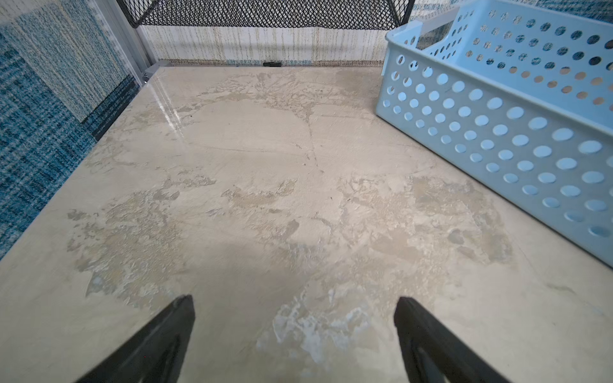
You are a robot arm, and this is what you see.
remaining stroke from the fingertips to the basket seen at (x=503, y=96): 4.5 inches
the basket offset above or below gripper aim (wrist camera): 2.8 inches up
